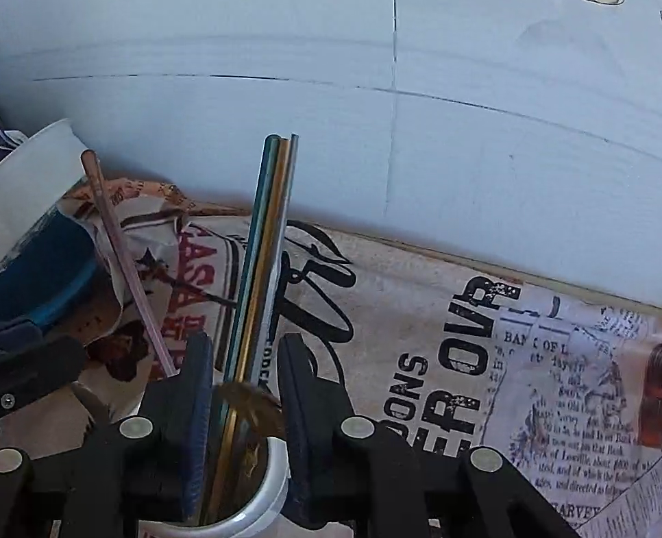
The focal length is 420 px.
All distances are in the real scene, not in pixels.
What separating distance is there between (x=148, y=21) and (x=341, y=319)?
270 millimetres

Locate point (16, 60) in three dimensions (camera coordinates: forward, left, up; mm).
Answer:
(283, 289, 200)

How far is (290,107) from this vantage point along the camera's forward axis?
10.53 inches

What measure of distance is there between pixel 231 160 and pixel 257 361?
18.6 centimetres

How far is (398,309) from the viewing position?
1.139 feet

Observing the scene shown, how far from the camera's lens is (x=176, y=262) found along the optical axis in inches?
14.77

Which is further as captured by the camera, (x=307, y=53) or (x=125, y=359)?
(x=125, y=359)

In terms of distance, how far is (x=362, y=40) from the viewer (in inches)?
8.60

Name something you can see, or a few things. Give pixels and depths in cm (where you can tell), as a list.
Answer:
- white cup (238, 509): 17.4 cm
- golden spoon (251, 407)

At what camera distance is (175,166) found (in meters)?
0.34

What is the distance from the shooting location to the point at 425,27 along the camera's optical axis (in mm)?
202

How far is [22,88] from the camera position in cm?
31.1

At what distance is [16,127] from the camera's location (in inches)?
14.04

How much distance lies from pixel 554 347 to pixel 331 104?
0.26m

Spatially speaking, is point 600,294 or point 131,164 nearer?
point 600,294

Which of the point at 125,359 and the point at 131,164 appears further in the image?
the point at 131,164

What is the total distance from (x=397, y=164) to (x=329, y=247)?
0.08m

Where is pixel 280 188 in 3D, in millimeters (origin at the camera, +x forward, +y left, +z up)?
(175, 21, 34)
